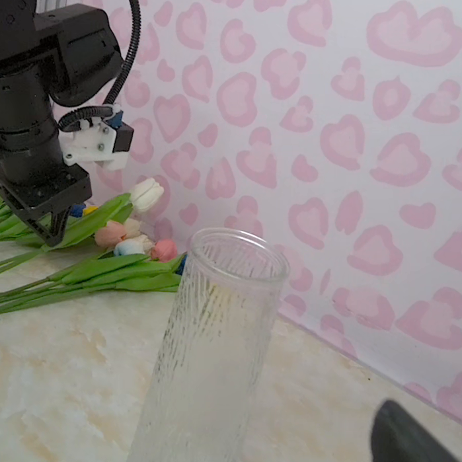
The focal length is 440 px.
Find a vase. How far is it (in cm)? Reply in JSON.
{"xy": [205, 395], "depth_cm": 28.8}
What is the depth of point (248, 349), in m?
0.28
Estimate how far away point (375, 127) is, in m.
0.55
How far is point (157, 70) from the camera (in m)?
0.72
